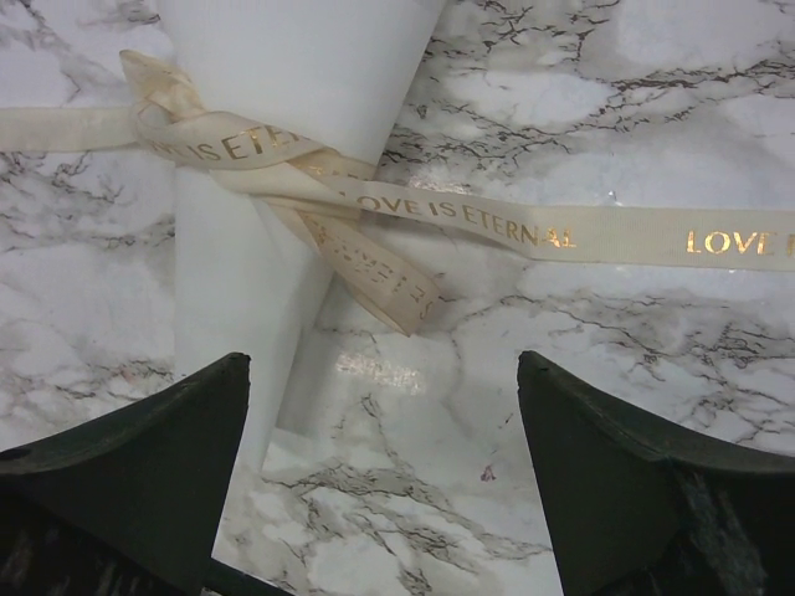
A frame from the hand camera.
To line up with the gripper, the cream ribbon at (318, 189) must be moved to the right in this image.
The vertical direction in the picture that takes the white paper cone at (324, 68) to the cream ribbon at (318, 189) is down.
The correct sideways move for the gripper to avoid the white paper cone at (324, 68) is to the right.
